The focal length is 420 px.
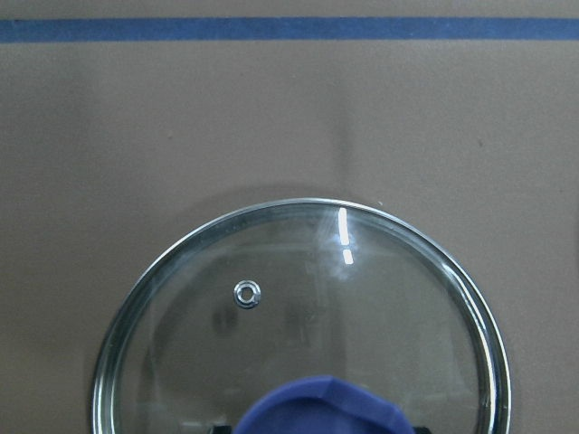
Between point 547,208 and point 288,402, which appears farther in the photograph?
point 547,208

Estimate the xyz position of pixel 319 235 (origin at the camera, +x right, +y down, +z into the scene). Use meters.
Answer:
(0.013, 0.007, 0.186)

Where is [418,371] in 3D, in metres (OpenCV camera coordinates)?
(0.057, 0.067, 0.186)

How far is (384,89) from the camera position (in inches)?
7.25

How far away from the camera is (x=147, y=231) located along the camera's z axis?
0.180 meters

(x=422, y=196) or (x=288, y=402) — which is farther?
(x=422, y=196)

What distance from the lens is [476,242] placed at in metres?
0.186

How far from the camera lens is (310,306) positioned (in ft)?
0.606

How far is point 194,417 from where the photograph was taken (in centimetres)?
18.0

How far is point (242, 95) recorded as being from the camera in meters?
0.182

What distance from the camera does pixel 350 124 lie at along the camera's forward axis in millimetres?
184

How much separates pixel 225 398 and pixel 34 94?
0.153 meters

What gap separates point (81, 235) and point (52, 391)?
68 millimetres

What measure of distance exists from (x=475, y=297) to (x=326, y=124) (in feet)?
0.331

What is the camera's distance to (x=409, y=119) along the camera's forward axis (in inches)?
7.27

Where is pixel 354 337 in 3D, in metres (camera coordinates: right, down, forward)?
(0.028, 0.052, 0.185)

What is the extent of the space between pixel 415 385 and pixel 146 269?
128 mm

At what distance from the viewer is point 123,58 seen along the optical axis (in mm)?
180

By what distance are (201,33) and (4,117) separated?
9.1cm

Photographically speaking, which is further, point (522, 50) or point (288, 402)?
point (522, 50)

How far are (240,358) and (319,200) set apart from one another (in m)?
0.077
